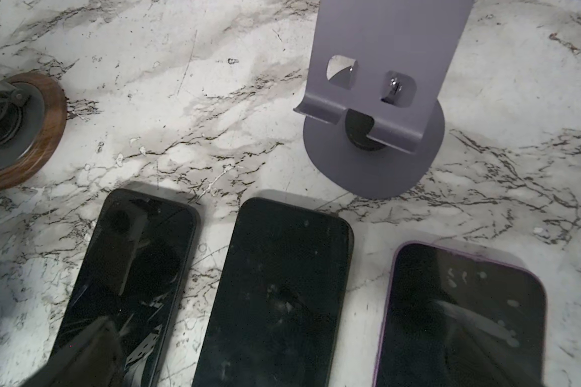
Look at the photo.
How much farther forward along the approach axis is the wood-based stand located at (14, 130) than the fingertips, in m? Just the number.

0.181

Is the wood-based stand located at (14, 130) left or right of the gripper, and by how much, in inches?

left 8.5

